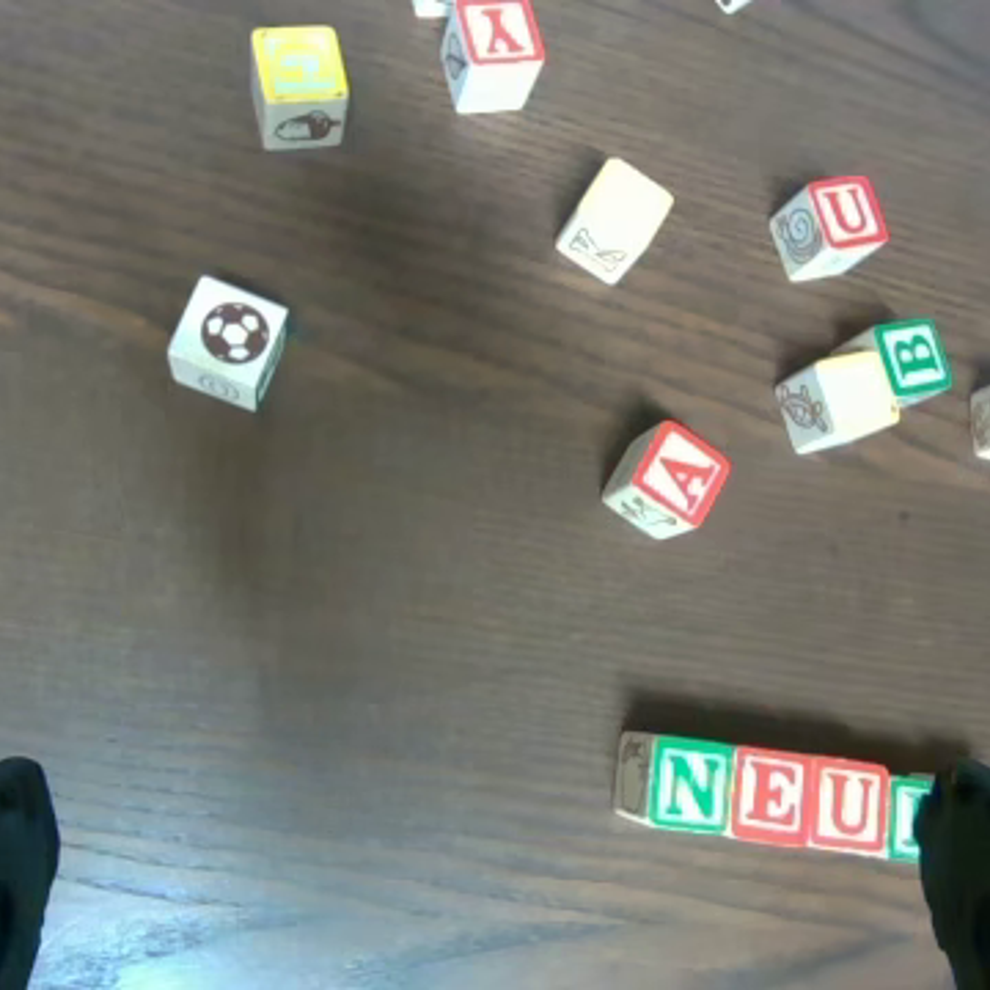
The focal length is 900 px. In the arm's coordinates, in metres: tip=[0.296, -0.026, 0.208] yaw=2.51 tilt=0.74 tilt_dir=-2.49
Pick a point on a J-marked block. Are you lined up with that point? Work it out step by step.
J-marked block: at (226, 347)
Where the gripper would land if lowered vertically: (310, 745)
Offset right in the picture ≈ -0.036 m
Offset up in the picture ≈ 0.125 m
Picture right, in the arm's axes = (cos(yaw), sin(yaw)) = (cos(2.51), sin(2.51)) = (-0.807, 0.590)
Picture up, in the arm's axes = (-sin(yaw), cos(yaw)) = (-0.590, -0.807)
Move = offset right × picture right + offset up × picture up = -0.036 × (-0.807, 0.590) + 0.125 × (-0.590, -0.807) = (-0.045, -0.122) m
New position = tip + move = (0.296, -0.026) + (-0.045, -0.122) = (0.251, -0.148) m
Length of the move = √((-0.045)² + (-0.122)²) = 0.130 m
Lined up (within 0.02 m)? 0.130 ≥ 0.02, so no
